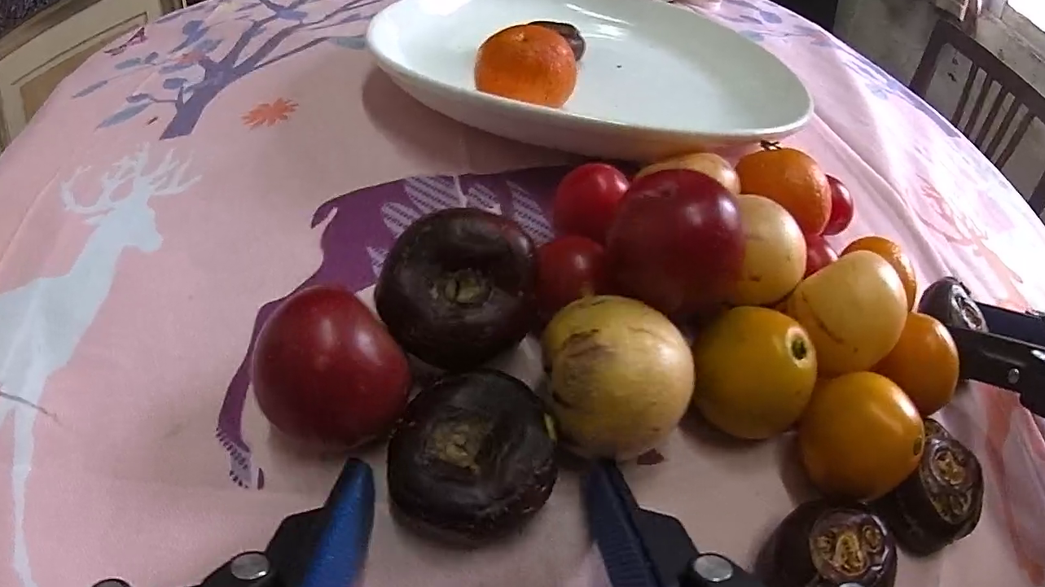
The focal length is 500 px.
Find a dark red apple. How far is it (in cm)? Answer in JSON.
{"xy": [331, 375], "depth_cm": 10.8}
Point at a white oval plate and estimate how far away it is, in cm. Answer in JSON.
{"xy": [665, 78], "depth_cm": 26.2}
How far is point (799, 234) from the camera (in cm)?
13.5
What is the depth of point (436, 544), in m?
0.116
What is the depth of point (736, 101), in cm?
24.7
